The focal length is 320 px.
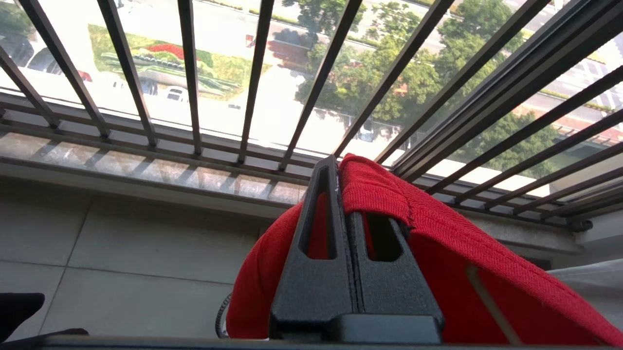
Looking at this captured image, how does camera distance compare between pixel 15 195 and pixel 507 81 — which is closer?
pixel 507 81

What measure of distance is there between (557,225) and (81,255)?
1.83m

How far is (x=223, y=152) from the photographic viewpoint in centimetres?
100.5

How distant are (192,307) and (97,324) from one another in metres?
0.29

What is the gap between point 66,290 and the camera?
3.409ft

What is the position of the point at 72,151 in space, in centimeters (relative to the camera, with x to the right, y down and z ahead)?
(-71.2, -8.6, 94.3)

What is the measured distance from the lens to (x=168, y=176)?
98.9 cm

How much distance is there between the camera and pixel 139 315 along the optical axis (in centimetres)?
106.0

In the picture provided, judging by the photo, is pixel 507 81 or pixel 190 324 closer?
pixel 507 81

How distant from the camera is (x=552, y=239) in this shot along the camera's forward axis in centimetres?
129.6

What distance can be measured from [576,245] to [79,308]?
6.239 ft

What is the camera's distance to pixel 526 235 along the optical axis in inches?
49.91

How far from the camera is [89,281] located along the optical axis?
106.3cm

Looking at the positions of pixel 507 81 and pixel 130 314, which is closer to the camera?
pixel 507 81

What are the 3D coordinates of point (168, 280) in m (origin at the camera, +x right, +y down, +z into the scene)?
(-0.504, 0.358, 1.126)

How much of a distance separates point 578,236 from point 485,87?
1.04 metres

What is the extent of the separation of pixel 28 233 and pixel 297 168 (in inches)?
37.04

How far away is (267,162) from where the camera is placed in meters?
1.04

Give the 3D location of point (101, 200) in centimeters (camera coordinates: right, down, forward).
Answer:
(-76.9, 7.6, 116.5)

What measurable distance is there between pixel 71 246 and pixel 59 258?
0.161ft

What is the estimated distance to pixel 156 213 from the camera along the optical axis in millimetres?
1200
